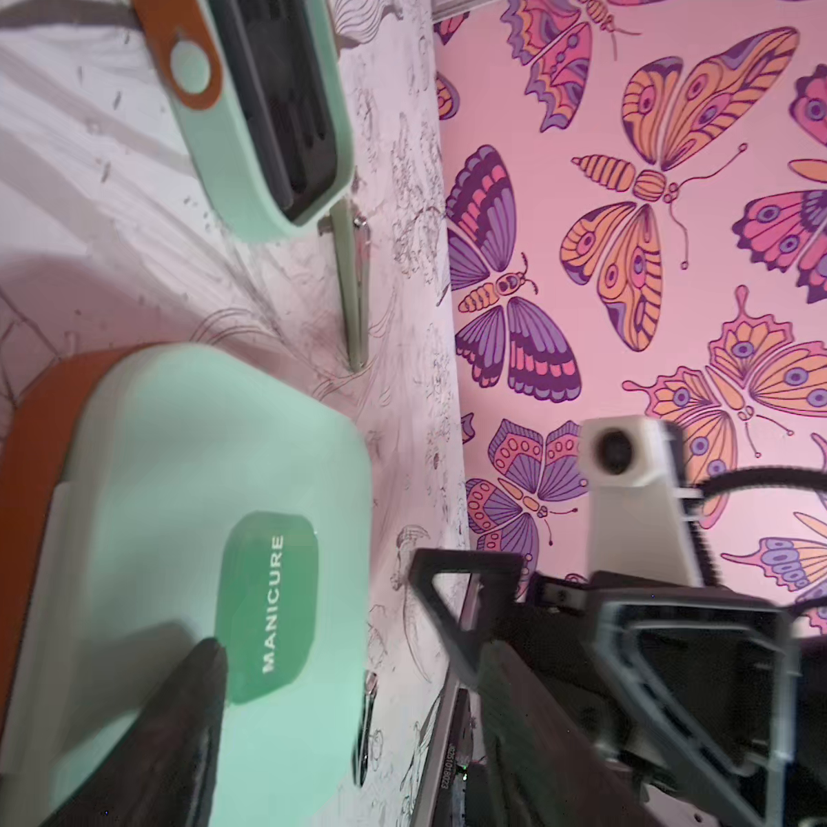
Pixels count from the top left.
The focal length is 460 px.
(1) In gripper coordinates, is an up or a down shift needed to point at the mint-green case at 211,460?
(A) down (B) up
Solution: (B)
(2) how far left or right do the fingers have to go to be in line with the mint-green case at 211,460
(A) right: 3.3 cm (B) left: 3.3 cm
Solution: (B)
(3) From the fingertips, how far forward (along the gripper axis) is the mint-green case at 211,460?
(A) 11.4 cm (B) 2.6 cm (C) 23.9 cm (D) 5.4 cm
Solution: (B)
